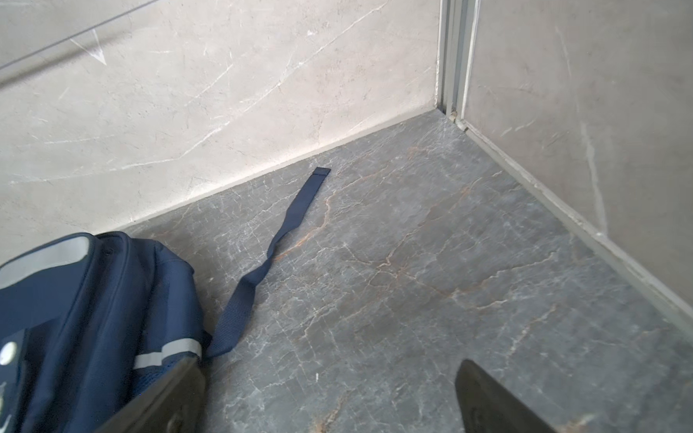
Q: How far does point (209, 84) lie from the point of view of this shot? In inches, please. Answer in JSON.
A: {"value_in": 13.7}
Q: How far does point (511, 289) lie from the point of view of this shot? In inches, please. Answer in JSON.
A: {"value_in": 9.3}
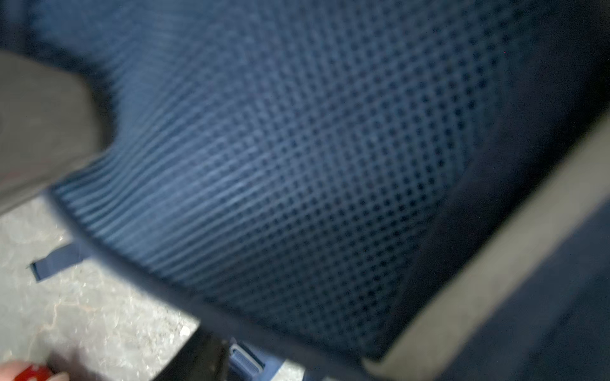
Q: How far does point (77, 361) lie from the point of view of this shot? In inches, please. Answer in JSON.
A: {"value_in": 11.0}
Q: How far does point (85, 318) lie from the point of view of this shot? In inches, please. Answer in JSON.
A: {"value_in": 10.3}
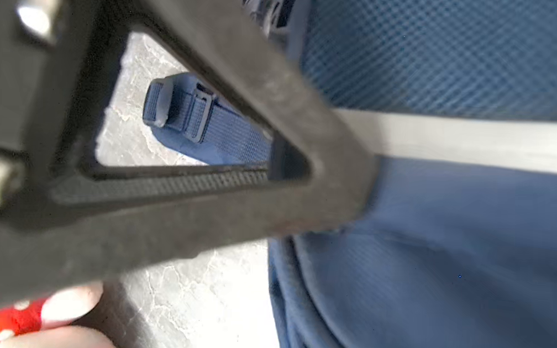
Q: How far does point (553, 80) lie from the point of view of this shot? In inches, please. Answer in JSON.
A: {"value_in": 2.4}
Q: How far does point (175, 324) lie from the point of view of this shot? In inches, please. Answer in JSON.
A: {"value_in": 11.2}
